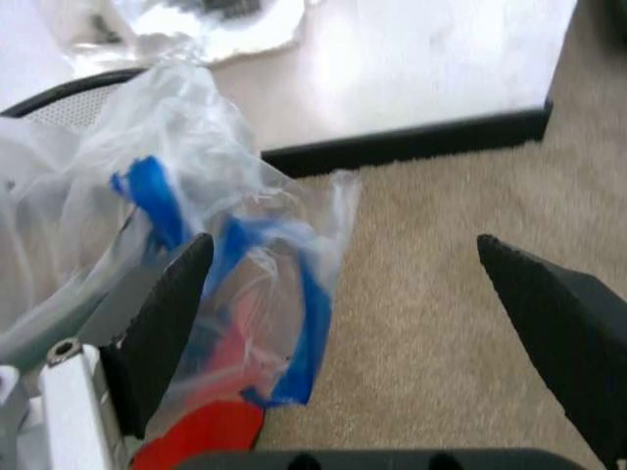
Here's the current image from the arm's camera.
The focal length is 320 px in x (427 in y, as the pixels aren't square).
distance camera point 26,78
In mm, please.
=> 477 millimeters
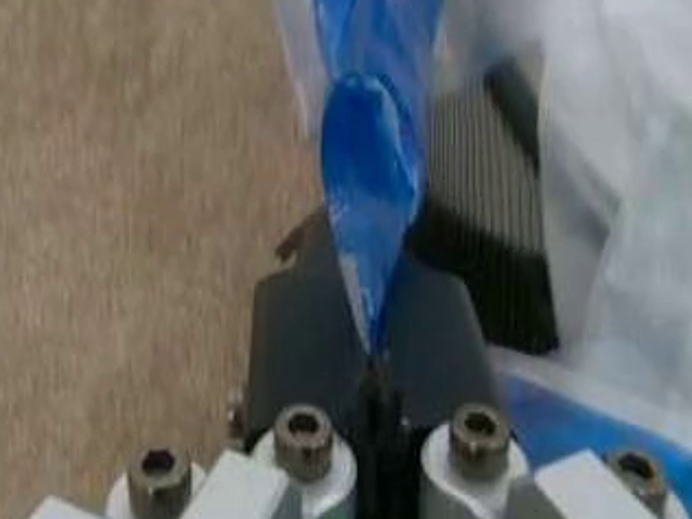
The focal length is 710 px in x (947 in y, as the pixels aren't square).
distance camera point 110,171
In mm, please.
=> 430 millimeters
